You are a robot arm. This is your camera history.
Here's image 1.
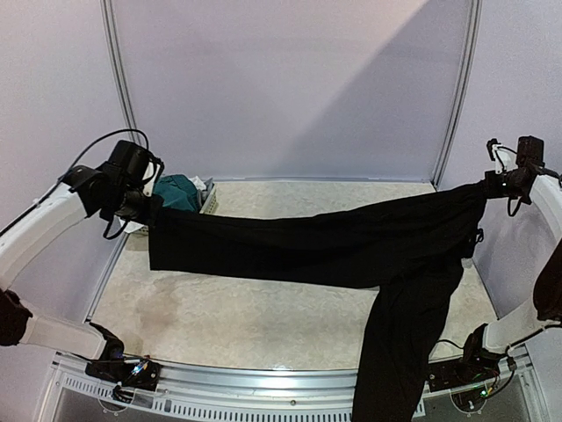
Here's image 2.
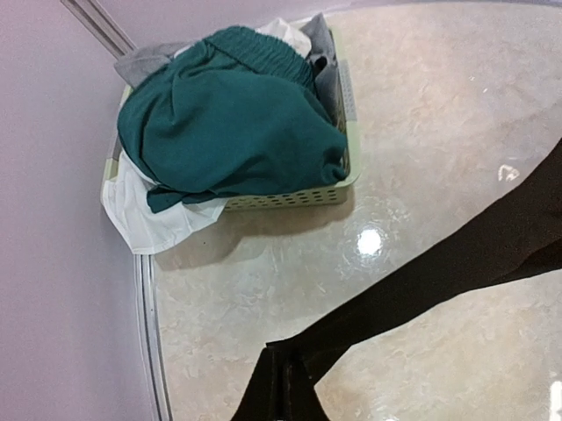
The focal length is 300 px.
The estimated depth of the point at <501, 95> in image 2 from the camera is 0.318 meters.
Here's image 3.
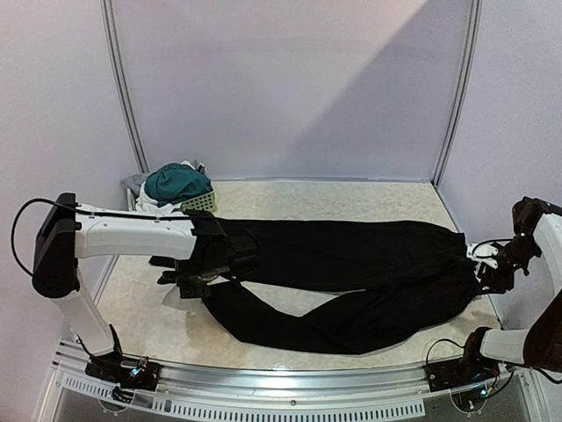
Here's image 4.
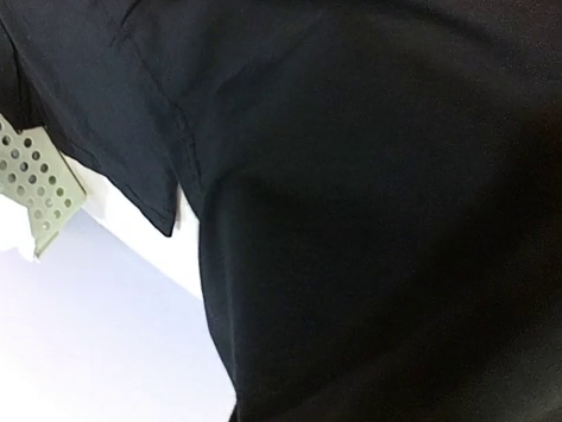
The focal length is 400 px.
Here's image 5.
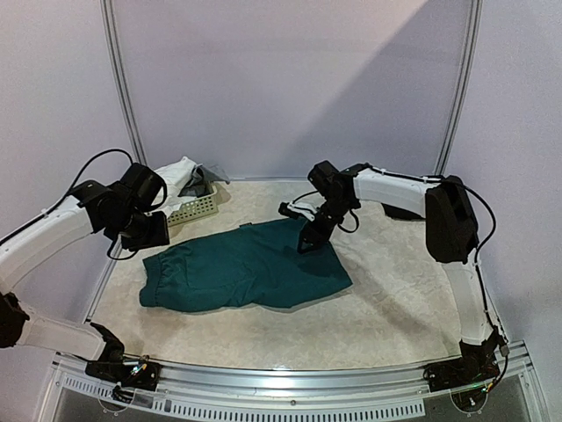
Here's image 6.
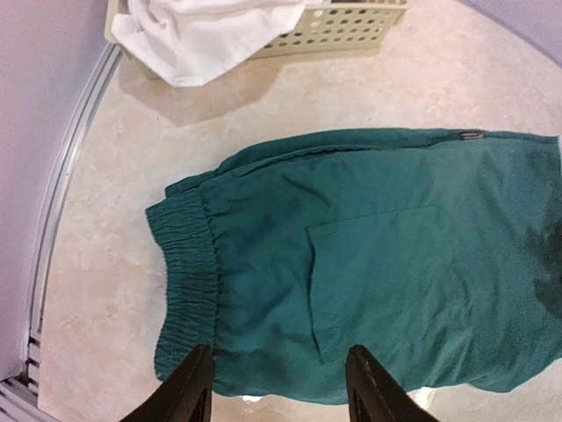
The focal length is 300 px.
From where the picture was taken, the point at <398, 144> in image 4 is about 0.121 meters away.
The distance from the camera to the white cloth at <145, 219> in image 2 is 0.273 meters.
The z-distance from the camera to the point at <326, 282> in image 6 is 0.249 meters.
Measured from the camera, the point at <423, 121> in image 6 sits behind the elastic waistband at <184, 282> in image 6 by 0.061 meters.
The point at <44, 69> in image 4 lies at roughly 0.241 meters from the camera.
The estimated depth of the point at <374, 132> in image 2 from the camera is 0.348 meters.
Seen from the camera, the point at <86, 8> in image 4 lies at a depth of 0.174 meters.
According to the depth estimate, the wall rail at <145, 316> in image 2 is 0.364 meters from the camera.
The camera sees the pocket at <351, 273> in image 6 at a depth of 0.253 meters.
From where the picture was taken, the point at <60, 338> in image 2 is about 0.255 meters away.
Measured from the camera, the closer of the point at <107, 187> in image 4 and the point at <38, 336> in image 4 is the point at <107, 187> in image 4.
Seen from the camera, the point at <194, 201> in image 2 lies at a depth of 0.262 meters.
